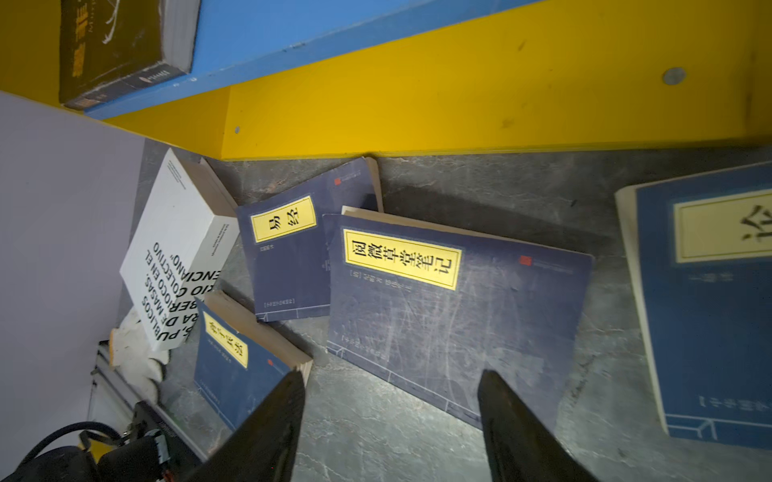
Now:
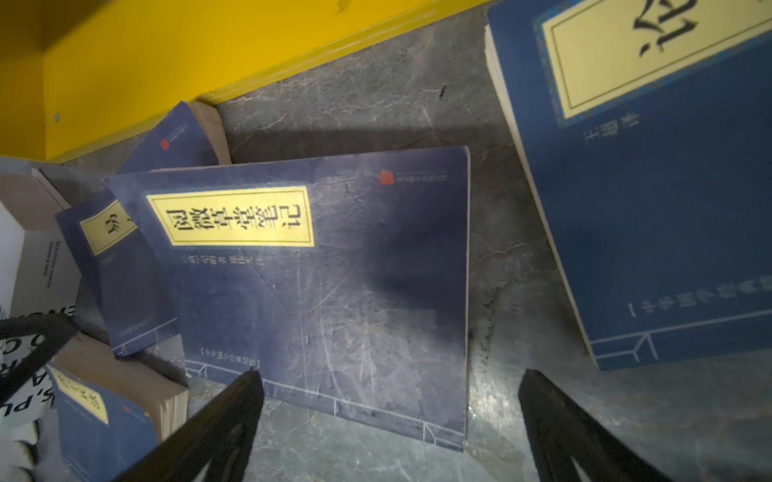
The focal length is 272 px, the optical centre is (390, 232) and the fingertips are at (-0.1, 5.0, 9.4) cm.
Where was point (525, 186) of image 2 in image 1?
[629, 290]
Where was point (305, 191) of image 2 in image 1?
[459, 253]
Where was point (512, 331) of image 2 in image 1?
[599, 389]
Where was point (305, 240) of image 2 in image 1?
[449, 284]
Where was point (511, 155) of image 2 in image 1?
[622, 264]
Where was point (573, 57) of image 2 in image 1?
[692, 228]
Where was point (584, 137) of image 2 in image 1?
[688, 278]
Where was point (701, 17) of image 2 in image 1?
out of view
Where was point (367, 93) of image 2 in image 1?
[509, 185]
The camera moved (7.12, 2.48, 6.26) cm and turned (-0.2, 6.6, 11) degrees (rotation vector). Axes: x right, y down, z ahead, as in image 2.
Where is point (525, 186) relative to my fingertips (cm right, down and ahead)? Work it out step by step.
Match in image 1: (629, 290)
Lens distortion: small
Corrected for the turn = (629, 290) rotated by (0.2, -6.6, -11) degrees = (584, 244)
Shift in x = 584 - 525 = 59 px
Pixels from centre = 584 - 390 = 194 px
Depth = (focal length * move right - pixels from centre * move ahead) / shift = (272 * 7.12 - 194 * 6.26) / 59 = (1936.64 - 1214.44) / 59 = 722.2 / 59 = 12.2 cm
Right of the camera = (x - centre x) * depth / focal length = (525 - 390) * 12.2 / 272 = 6.1 cm
Down from the camera = (y - centre y) * depth / focal length = (186 - 232) * 12.2 / 272 = -2.1 cm
Offset = (right, down, depth) - fingertips = (6.1, -2.1, 12.2) - (-0.1, 5.0, 9.4) = (6.2, -7.1, 2.8) cm
If I closed now, would that point be between the fingertips? no
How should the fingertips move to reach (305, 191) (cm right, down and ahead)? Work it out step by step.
Match in image 1: (459, 253)
Lens distortion: small
Corrected for the turn = (459, 253) rotated by (0.2, -6.6, -11) degrees = (429, 241)
Shift in x = 429 - 305 = 124 px
Pixels from centre = 429 - 390 = 39 px
Depth = (focal length * move right - pixels from centre * move ahead) / shift = (272 * 7.12 - 39 * 6.26) / 124 = (1936.64 - 244.14) / 124 = 1692.5 / 124 = 13.6 cm
Right of the camera ≈ -4.3 cm
Down from the camera ≈ -1.9 cm
Offset = (right, down, depth) - fingertips = (-4.3, -1.9, 13.6) - (-0.1, 5.0, 9.4) = (-4.2, -6.9, 4.2) cm
If I closed now, would that point be between the fingertips? no
